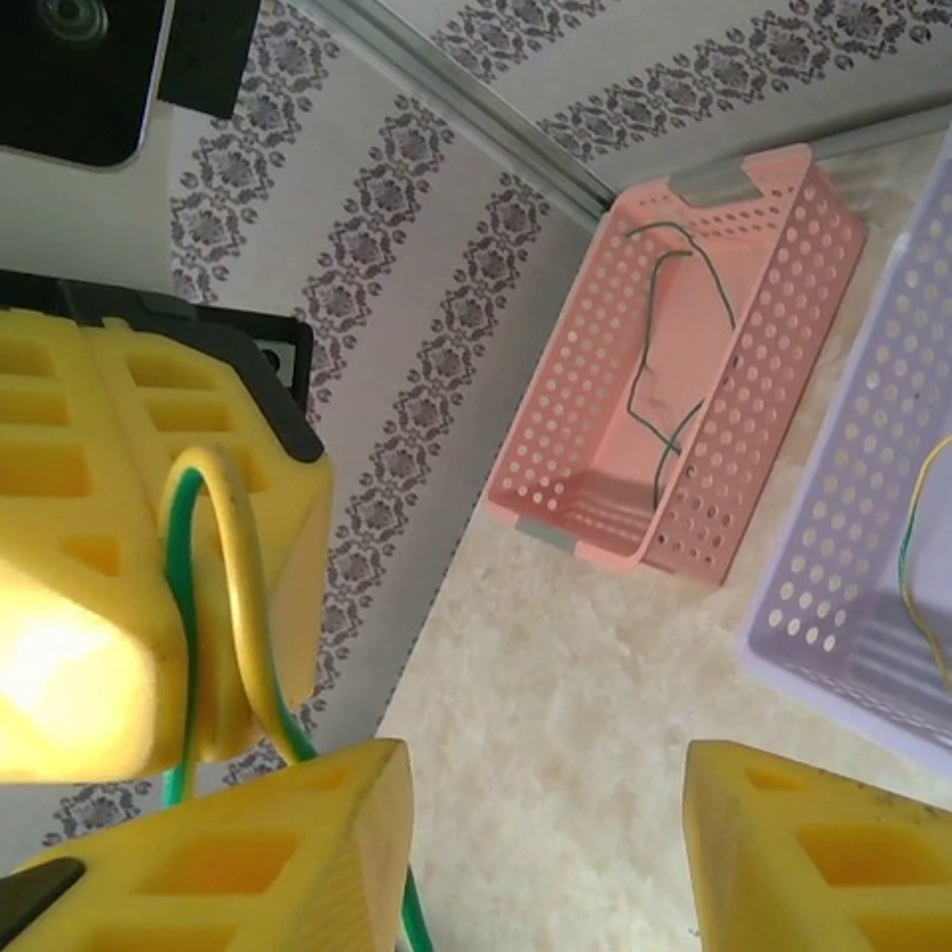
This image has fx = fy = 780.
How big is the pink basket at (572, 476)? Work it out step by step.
True span ≈ 29.4 cm
Edge pixels: (594, 560), (764, 153)
Span in the image = √((764 - 594)² + (560 - 153)²) = 441 px
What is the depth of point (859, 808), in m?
0.07
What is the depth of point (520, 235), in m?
0.87
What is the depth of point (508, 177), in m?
0.85
